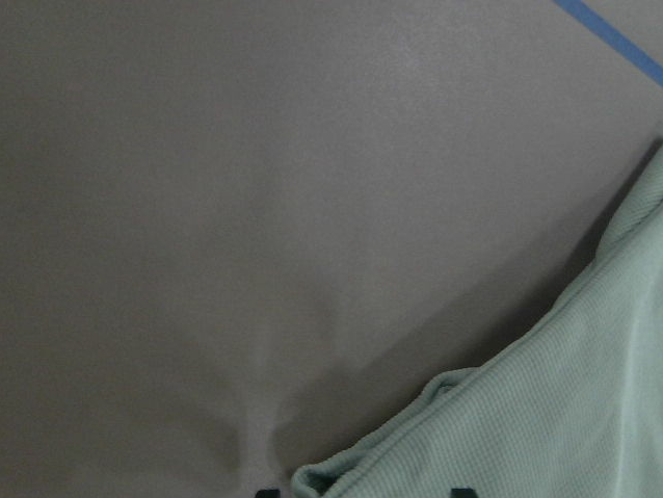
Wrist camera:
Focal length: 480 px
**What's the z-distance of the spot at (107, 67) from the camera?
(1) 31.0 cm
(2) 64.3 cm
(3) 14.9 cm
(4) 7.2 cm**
(3) 14.9 cm

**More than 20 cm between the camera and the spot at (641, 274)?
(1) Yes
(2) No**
(1) Yes

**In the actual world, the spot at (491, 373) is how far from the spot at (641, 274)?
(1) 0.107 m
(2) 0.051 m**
(1) 0.107 m

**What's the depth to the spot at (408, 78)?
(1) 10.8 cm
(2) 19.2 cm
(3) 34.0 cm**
(2) 19.2 cm

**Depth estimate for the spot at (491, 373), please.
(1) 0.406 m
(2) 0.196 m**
(2) 0.196 m

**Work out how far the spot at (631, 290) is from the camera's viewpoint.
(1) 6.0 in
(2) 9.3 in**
(2) 9.3 in

